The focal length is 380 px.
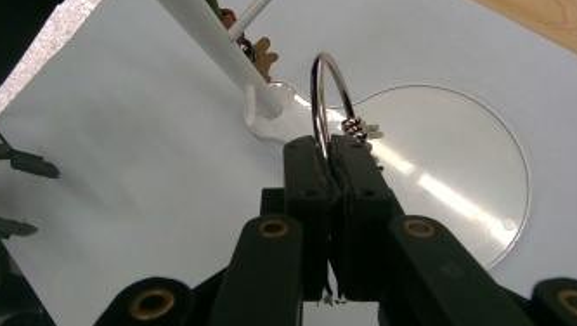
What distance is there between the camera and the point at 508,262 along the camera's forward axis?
29.3 cm

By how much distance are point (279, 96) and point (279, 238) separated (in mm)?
302

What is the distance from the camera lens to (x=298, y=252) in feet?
0.216

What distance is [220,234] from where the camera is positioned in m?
0.360

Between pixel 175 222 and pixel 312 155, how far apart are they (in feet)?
0.984

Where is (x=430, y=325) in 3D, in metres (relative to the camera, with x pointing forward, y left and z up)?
(0.055, -0.021, -0.023)

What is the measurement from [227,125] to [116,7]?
0.227m

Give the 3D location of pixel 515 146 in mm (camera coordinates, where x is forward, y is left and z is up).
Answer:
(298, -181, 13)

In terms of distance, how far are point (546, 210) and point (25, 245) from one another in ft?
1.673

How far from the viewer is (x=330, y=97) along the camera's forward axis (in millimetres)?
355

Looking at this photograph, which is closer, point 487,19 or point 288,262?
point 288,262

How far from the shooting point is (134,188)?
39.6 centimetres

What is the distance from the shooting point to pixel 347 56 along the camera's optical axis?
0.362 m

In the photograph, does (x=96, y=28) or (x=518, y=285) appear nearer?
(x=518, y=285)

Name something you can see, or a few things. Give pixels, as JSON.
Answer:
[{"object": "key ring", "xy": [331, 94]}]

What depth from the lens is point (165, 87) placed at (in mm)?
411

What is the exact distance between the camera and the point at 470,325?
49 millimetres
